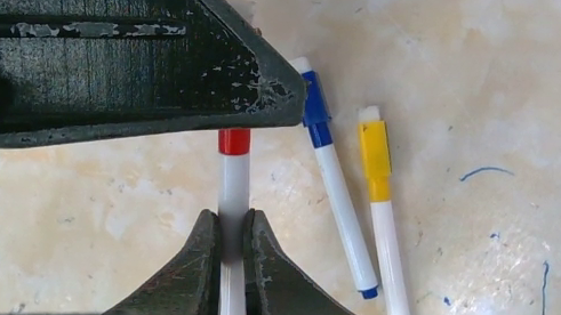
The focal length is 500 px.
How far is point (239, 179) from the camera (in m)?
0.14
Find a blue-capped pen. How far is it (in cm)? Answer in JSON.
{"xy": [329, 169], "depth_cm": 22.0}
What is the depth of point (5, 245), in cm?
28.8
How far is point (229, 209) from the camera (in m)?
0.14
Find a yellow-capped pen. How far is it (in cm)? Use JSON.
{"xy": [373, 134], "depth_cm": 21.0}
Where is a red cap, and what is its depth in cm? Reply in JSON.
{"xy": [231, 148], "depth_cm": 13.6}
